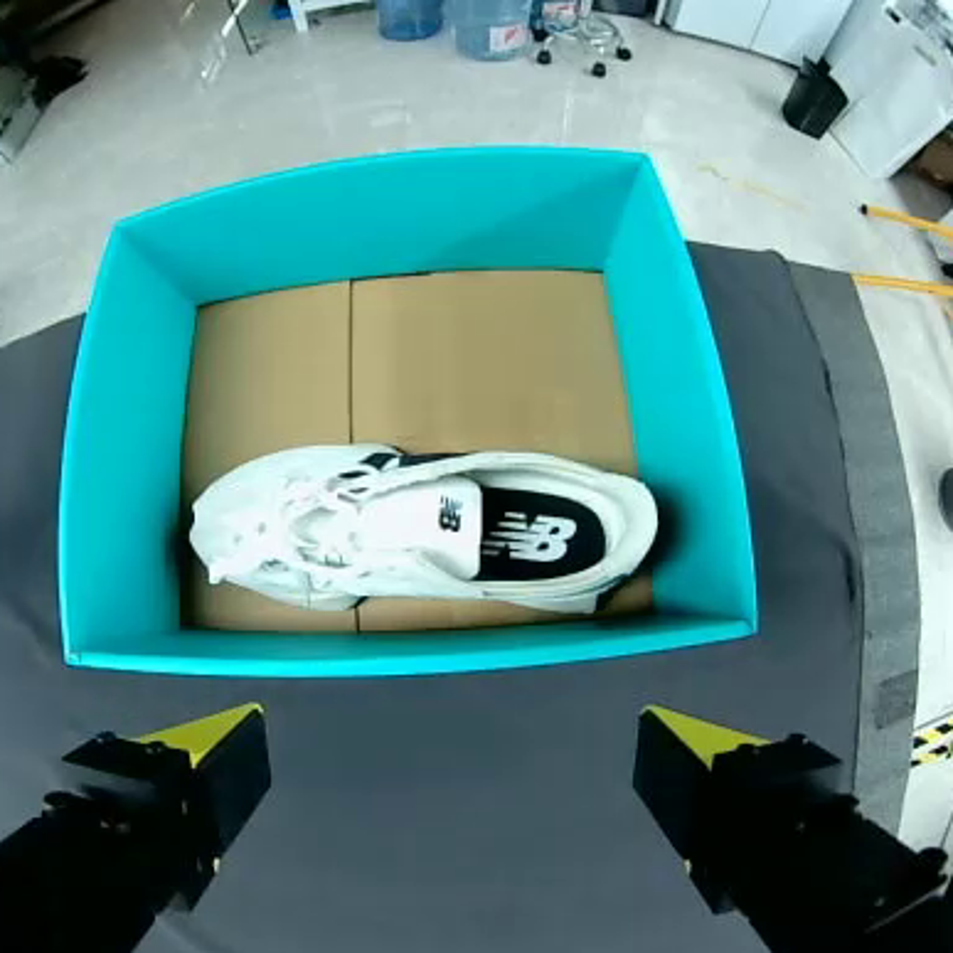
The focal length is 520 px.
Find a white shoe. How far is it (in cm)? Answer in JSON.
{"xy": [309, 525], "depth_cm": 28.2}
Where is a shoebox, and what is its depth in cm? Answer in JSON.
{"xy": [478, 296], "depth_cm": 38.3}
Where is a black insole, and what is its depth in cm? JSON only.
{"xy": [540, 535], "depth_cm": 31.3}
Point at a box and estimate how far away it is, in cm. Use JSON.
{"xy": [461, 210], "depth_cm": 31.1}
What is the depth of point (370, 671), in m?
0.221
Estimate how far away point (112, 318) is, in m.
0.270
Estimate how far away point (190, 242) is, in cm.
29.9
